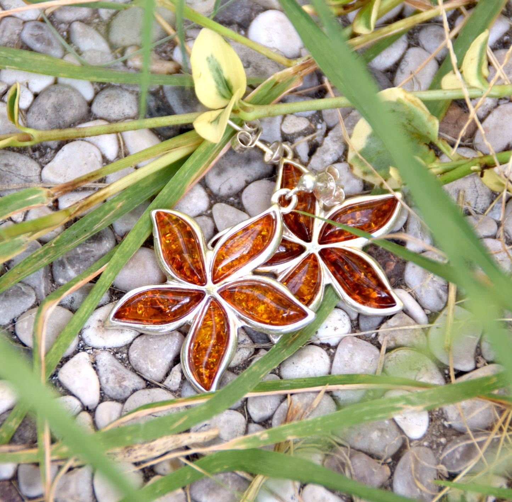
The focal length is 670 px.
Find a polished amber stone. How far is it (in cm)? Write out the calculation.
Location: (208, 345)
Edges: (201, 384), (216, 301)
Apparent size = sqrt((216 - 201)^2 + (384 - 301)^2) = 84 px
Real size ≈ 1.4 cm
Depth = focal length * real size / apparent size = 670 * 1.4 / 84 = 11.2 cm
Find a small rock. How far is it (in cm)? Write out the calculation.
Location: (354, 364)
Edges: (342, 405), (360, 339)
Apparent size = sqrt((360 - 342)^2 + (405 - 339)^2) = 68 px
Real size ≈ 1.1 cm
Depth = focal length * real size / apparent size = 670 * 1.1 / 68 = 10.8 cm
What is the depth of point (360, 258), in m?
0.113
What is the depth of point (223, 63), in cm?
10.5
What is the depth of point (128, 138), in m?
0.119
